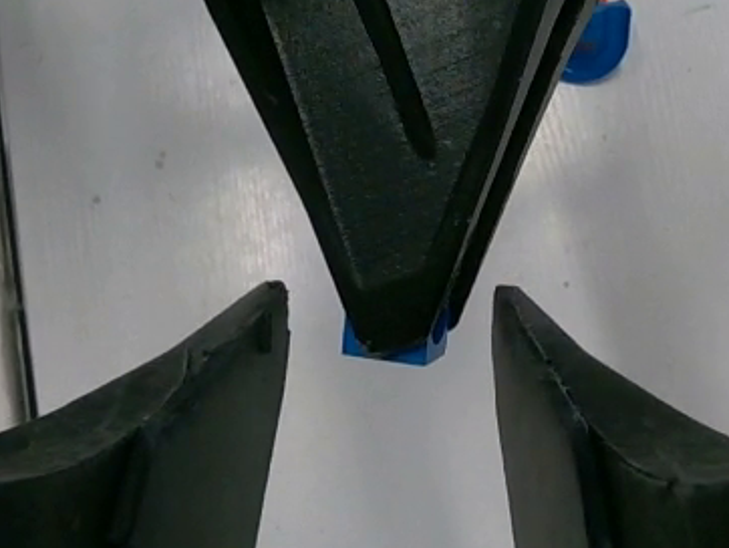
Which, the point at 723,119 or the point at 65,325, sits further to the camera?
the point at 65,325

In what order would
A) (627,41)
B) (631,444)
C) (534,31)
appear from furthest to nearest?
1. (627,41)
2. (534,31)
3. (631,444)

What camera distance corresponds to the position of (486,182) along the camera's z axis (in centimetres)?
13.1

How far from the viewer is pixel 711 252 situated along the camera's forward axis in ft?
1.265

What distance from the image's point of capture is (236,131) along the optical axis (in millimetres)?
423

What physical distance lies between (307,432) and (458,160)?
0.978 feet

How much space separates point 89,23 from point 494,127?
37.6cm

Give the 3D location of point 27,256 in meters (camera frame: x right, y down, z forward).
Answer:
(-0.180, -0.010, 0.435)

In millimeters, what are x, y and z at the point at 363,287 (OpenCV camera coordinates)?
(0, 2, 139)

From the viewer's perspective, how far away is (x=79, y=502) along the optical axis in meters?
0.065

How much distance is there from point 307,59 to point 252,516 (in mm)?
75

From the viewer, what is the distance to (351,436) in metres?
0.405

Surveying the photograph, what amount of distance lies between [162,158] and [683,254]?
0.907 feet

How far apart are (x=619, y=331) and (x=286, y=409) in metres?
0.171

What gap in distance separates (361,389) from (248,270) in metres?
0.085

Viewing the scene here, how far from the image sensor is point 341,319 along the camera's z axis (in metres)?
0.409

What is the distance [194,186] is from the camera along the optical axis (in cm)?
42.5

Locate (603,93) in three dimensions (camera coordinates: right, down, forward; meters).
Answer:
(0.124, -0.093, 0.398)

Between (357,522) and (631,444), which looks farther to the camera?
(357,522)

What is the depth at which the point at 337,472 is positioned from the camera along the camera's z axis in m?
0.405

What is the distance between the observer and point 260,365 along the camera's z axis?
131 mm

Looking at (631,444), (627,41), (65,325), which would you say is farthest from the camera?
(65,325)
